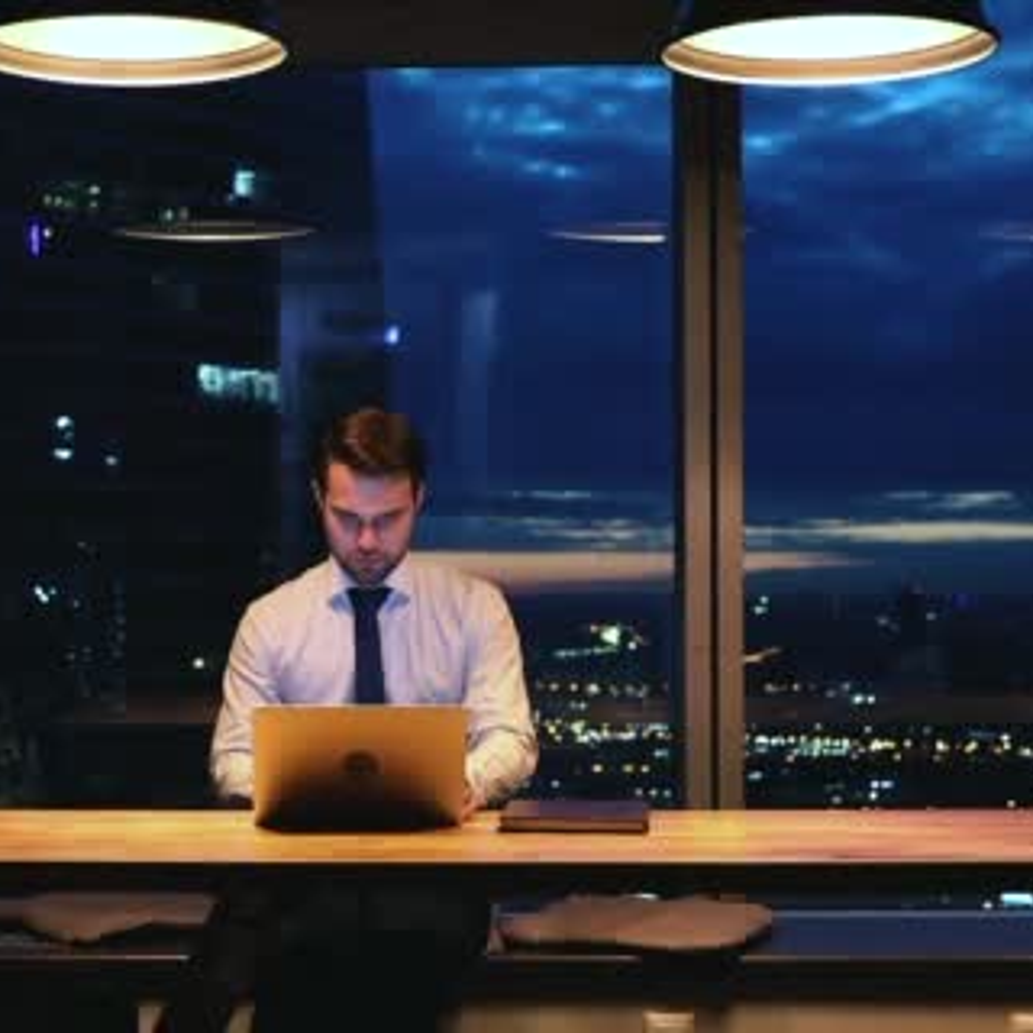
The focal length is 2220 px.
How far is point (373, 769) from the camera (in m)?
3.07
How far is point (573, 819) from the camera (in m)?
3.14
